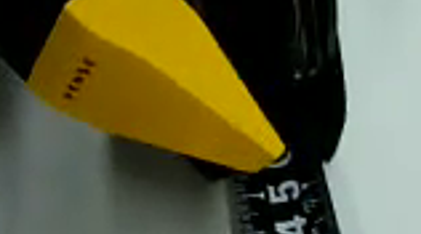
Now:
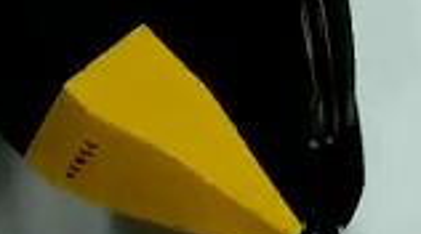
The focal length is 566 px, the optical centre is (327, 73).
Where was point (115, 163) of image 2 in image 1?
[111, 81]
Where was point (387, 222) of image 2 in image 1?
[374, 161]
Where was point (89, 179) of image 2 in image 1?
[86, 99]
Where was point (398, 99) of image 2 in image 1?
[385, 47]
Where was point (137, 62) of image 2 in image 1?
out of view
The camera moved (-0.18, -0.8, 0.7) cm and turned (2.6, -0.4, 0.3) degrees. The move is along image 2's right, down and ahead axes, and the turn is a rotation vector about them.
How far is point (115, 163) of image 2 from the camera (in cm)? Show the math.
Same point in image 1: (111, 81)
Lens distortion: too large to triangulate
Estimated depth ~ 9.7 cm
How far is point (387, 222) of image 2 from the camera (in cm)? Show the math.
Same point in image 1: (374, 161)
Lens distortion: small
With the camera's turn undone = (374, 161) rotated by (-2.6, 0.4, -0.3) degrees = (379, 187)
Shift in y = 187 - 222 = -35 px
Pixels from centre = 187 - 73 = 114 px
Depth = (focal length * move down - pixels from centre * move ahead) / shift = (566 * (-0.8) - 114 * 0.7) / (-35) = (-452.8 - 79.8) / (-35) = -532.6 / (-35) = 15.2 cm
